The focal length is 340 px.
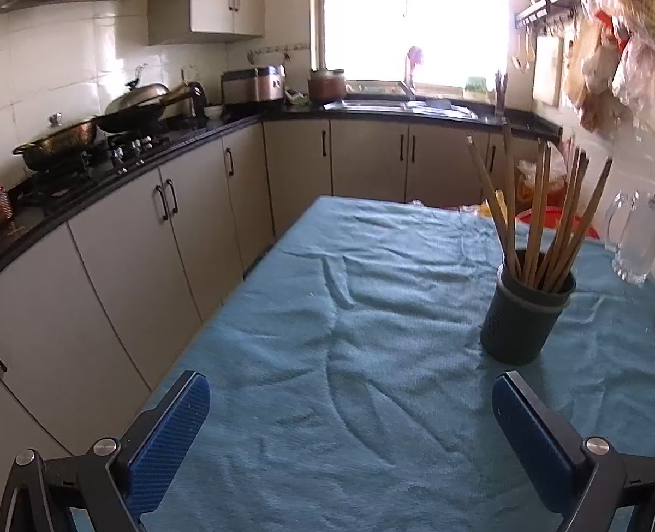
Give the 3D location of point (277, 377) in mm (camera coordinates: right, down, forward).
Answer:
(-50, 108, 313)

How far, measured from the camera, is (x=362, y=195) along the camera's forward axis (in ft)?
5.407

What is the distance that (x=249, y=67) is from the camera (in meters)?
1.929

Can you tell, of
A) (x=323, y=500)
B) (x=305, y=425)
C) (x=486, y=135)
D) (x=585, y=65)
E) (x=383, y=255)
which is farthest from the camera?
(x=486, y=135)

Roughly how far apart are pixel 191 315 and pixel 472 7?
88.17 inches

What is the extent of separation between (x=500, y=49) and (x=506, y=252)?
74.69 inches

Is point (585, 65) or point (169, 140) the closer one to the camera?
point (585, 65)

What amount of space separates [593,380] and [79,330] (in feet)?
3.585

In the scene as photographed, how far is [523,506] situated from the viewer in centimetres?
18.0

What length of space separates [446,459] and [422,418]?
4.6cm

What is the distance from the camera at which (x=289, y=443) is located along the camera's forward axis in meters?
0.252

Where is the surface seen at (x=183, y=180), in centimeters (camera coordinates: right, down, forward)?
(-52.6, -31.1, 111.2)

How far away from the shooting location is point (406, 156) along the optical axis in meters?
1.470

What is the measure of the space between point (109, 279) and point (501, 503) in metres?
1.027

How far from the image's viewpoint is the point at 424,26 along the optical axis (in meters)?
1.594

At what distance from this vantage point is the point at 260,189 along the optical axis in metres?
1.707

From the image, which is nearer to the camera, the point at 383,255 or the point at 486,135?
the point at 383,255

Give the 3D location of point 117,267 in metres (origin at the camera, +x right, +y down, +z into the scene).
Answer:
(-0.634, -0.002, 0.867)

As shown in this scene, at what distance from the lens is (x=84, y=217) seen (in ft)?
2.374

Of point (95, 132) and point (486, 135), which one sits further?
point (486, 135)

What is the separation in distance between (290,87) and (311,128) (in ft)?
2.156

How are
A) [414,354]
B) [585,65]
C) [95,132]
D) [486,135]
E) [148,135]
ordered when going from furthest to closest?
[486,135] > [148,135] > [95,132] > [585,65] > [414,354]

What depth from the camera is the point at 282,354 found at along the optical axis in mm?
338
